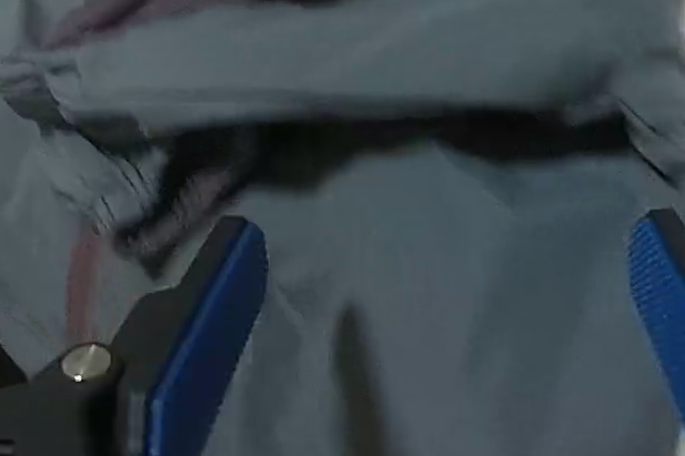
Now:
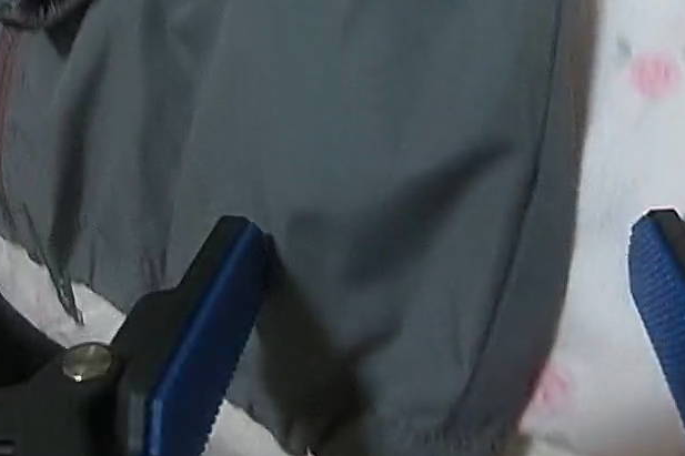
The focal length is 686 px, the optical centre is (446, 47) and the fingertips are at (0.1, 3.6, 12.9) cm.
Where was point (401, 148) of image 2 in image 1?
out of view
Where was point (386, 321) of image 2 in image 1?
out of view
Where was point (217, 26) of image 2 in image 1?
[327, 296]
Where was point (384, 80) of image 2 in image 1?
[510, 397]
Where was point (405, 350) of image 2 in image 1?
out of view
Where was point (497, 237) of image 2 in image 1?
out of view
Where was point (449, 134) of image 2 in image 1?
out of view
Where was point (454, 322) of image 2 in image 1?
out of view
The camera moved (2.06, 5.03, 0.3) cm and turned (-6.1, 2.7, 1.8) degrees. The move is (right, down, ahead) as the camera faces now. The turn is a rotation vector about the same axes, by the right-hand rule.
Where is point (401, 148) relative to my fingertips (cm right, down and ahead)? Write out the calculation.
In image 1: out of view, so can't triangulate
Estimated depth ≈ 12.4 cm
Right of the camera = (x - centre x) · depth / focal length = (401 - 446) · 12.4 / 686 = -0.8 cm
Down from the camera = (y - centre y) · depth / focal length = (148 - 47) · 12.4 / 686 = 1.8 cm
From the fingertips = (right, down, depth) - fingertips = (-0.8, 1.8, 12.4) - (0.1, 3.6, 12.9) = (-0.9, -1.8, -0.5) cm
Is that point where the fingertips would close? no
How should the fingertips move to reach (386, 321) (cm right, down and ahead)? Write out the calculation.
In image 1: out of view, so can't triangulate
Estimated depth ≈ 12.3 cm
Right of the camera ≈ -1.1 cm
Down from the camera ≈ 5.2 cm
From the fingertips = (right, down, depth) - fingertips = (-1.1, 5.2, 12.3) - (0.1, 3.6, 12.9) = (-1.2, 1.6, -0.6) cm
Is that point where the fingertips would close? maybe
